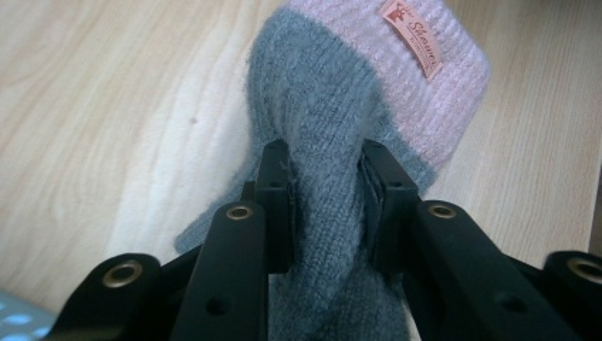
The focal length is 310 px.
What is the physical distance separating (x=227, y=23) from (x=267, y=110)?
12.4 centimetres

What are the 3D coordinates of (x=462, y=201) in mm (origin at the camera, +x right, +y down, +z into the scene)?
(90, 17, 172)

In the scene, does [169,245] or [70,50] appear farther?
[70,50]

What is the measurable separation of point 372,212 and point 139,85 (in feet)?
0.58

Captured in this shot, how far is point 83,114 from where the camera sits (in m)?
0.19

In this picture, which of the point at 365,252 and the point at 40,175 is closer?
the point at 365,252

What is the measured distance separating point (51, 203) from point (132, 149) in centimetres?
5.3

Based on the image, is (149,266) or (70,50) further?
(70,50)

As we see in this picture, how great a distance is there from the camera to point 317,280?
0.09 meters

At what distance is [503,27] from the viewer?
203 millimetres

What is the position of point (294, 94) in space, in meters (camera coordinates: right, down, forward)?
(-0.002, -0.025, 0.100)

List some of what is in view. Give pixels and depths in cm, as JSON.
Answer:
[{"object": "pink cuff", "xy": [432, 91], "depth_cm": 11.3}]

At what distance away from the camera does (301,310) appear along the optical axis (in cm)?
8.9

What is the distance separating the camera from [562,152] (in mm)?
179

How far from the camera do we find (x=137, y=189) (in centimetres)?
17.6

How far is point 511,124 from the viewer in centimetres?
18.4

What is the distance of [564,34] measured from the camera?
0.20 m

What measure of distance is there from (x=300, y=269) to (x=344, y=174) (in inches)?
1.21
